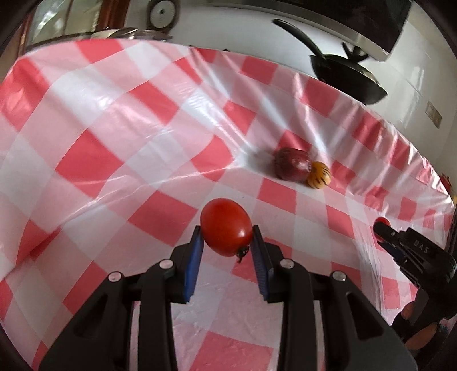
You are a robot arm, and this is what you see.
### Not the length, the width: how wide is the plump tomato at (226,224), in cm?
3.3 centimetres

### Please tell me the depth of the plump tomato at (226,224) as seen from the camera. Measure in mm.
103 millimetres

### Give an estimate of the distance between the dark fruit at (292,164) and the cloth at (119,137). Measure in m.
0.226 metres

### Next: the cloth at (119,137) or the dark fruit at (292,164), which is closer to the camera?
the cloth

